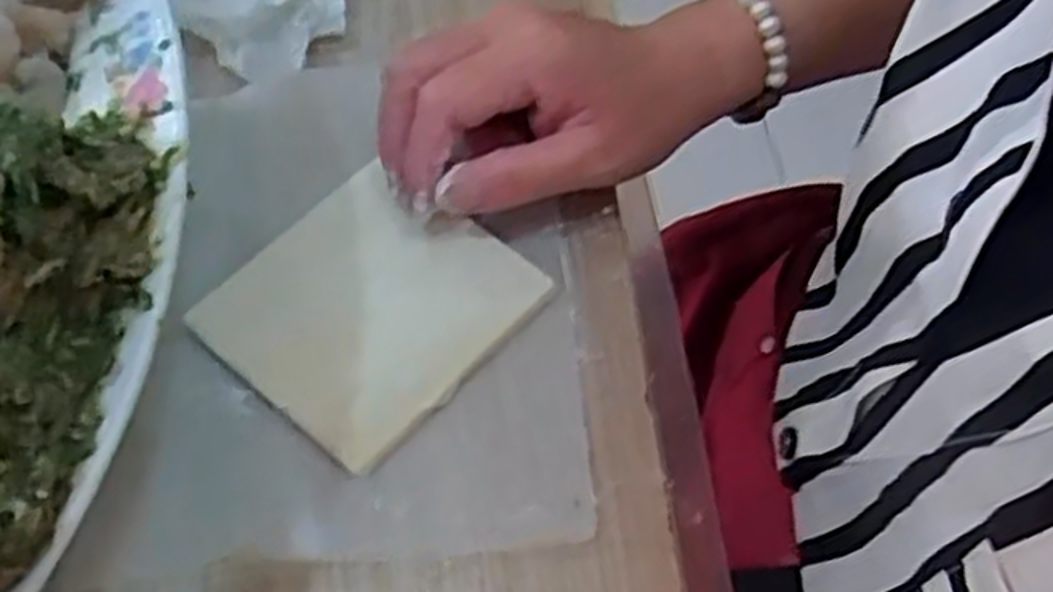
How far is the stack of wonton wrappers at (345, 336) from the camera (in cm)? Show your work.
Opposite edges: (279, 409), (472, 219)
Actual size ≈ 9.9 cm
Size in the image = √((472 - 279)² + (409 - 219)²) = 271 px
Focal length ≈ 1110 px
Depth = focal length × actual size / size in the image = 1110 × 9.9 / 271 = 40.5 cm
